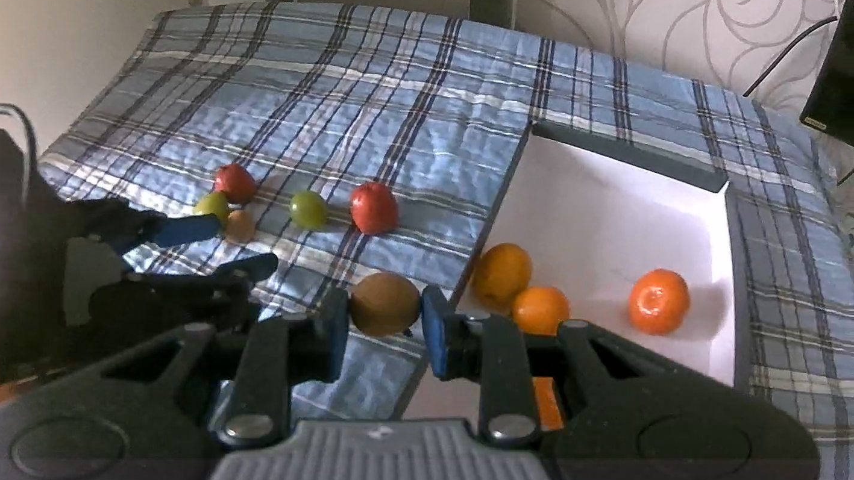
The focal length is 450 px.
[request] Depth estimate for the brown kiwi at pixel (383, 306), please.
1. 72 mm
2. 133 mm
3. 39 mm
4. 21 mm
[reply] 2. 133 mm
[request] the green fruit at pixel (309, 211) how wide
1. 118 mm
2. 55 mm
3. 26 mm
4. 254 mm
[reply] 3. 26 mm
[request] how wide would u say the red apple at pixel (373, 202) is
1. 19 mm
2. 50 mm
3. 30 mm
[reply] 3. 30 mm
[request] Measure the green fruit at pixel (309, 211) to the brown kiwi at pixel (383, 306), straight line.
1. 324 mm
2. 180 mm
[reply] 2. 180 mm
